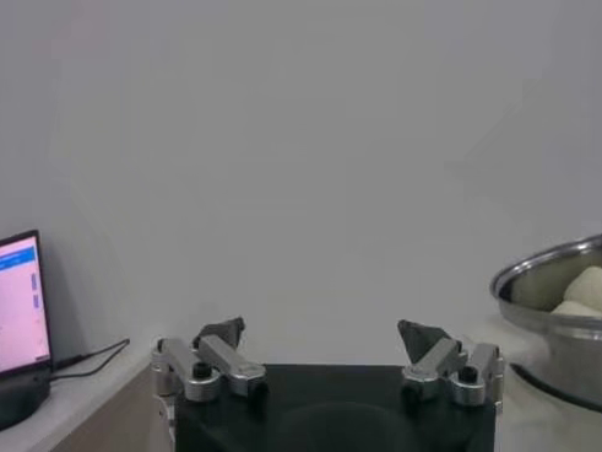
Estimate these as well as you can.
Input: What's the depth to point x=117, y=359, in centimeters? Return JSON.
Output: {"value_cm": 67.6}
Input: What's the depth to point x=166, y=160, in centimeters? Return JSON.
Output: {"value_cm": 73.0}
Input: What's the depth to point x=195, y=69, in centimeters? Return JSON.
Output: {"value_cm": 71.5}
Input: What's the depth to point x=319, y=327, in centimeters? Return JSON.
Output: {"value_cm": 70.9}
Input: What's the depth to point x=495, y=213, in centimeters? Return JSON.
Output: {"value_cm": 66.5}
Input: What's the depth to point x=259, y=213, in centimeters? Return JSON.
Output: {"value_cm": 71.2}
